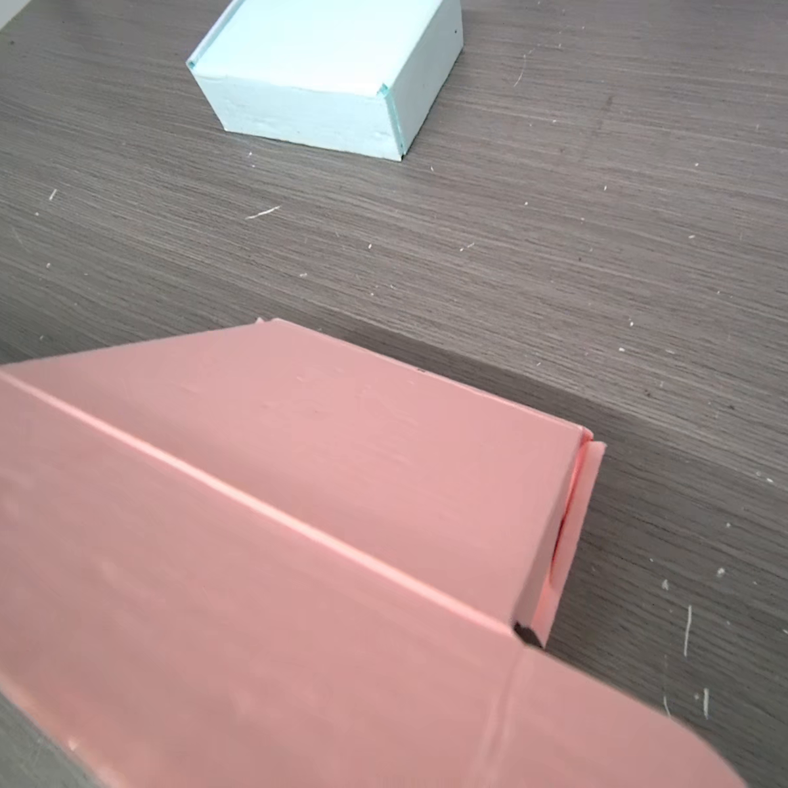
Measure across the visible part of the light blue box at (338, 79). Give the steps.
Physical span ~ 16.3 cm
Edges: (196, 79), (444, 79)
Span in pixels = 444 - 196 = 248 px
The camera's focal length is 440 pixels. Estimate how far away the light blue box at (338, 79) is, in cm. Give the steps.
Distance = focal length * physical span / span in pixels = 440 * 16.3 / 248 = 28.9 cm
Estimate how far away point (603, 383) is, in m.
0.21
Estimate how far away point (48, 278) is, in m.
0.30
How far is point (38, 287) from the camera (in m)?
0.30
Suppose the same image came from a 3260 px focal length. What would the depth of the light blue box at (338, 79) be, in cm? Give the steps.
Distance = focal length * physical span / span in pixels = 3260 * 16.3 / 248 = 214.3 cm
